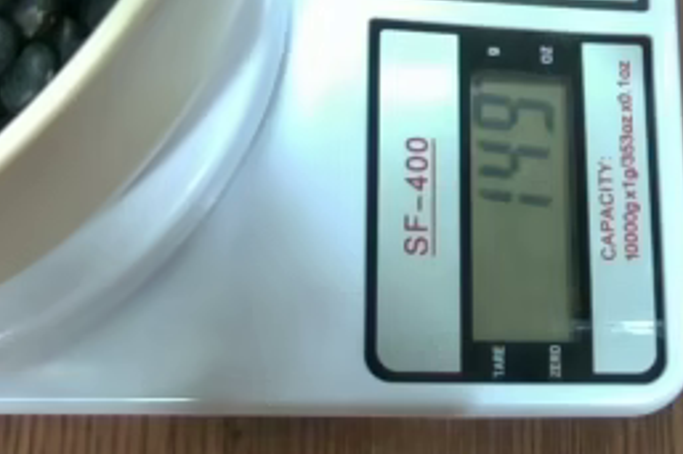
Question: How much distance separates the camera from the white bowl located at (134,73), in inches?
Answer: 3.2

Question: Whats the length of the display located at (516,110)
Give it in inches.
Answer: 2.0

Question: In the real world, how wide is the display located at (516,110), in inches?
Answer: 0.8

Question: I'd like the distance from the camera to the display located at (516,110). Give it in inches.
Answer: 6.5

